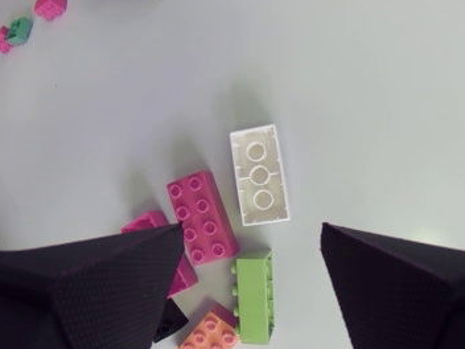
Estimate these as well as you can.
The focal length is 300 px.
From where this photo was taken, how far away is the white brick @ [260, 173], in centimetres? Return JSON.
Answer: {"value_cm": 19.8}
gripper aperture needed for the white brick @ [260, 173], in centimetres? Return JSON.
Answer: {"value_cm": 3.1}
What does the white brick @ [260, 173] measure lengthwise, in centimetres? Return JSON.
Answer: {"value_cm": 6.4}
